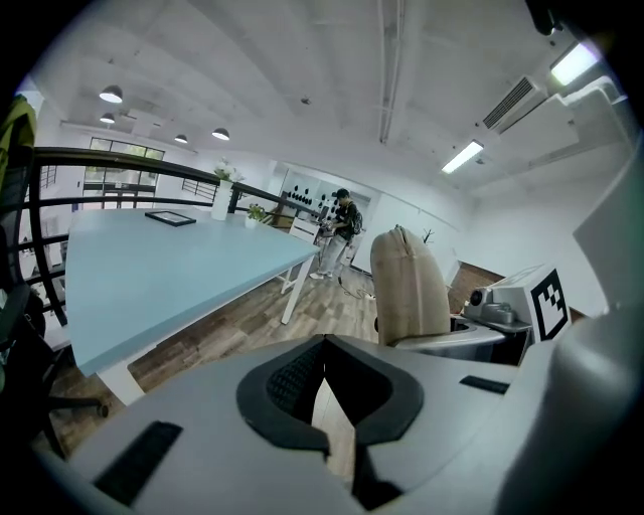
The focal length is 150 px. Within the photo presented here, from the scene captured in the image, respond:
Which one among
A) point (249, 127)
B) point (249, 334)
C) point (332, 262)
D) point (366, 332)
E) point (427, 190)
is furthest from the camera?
point (249, 127)

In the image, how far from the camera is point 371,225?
386.9 cm

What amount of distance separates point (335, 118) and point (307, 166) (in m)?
1.539

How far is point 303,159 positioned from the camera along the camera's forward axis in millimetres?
3823

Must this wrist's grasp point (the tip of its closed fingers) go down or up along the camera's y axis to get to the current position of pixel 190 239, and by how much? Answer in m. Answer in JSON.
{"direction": "up", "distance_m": 0.123}

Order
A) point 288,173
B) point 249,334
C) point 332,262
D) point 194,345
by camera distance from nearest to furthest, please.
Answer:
point 194,345 → point 249,334 → point 332,262 → point 288,173

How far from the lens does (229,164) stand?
2.263 ft

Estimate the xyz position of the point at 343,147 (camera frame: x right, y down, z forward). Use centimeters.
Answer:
(60.5, -302.3, 351.8)

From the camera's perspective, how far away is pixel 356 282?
10.366 ft

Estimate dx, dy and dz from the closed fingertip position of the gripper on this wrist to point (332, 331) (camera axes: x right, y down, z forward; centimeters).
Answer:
(10.7, 67.2, 132.7)

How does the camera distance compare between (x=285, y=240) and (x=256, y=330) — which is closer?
(x=285, y=240)

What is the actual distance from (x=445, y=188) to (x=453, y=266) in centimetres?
206.2

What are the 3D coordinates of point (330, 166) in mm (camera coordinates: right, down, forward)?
(255, -2528, 3735)

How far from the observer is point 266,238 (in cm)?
81.3

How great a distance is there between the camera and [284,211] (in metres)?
4.626

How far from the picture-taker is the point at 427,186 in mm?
3246

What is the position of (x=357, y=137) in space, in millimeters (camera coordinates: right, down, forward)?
(977, -3273, 3355)

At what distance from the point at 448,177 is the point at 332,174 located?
3063 millimetres

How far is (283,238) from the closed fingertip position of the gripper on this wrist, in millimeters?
900

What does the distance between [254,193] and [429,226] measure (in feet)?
13.147

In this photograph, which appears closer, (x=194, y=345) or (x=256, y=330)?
(x=194, y=345)

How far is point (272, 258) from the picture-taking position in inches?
23.11

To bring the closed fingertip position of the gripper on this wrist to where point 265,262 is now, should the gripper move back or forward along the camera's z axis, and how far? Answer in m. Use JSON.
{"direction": "forward", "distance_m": 0.412}

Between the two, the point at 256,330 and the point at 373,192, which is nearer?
the point at 256,330

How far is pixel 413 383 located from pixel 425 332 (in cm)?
7.5

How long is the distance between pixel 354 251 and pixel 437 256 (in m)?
2.251

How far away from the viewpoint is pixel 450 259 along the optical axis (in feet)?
10.838
